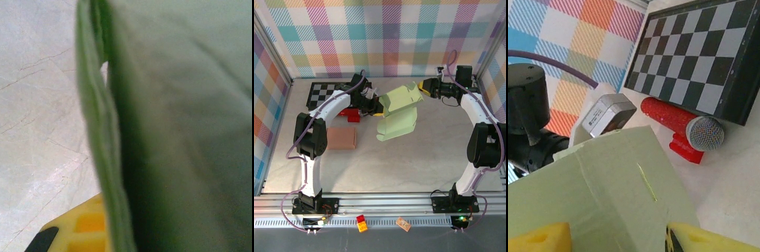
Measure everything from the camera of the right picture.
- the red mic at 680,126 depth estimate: 46.0 centimetres
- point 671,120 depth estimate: 48.8 centimetres
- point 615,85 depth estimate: 88.9 centimetres
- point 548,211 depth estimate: 10.1 centimetres
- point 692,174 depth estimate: 46.9 centimetres
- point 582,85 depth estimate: 85.1 centimetres
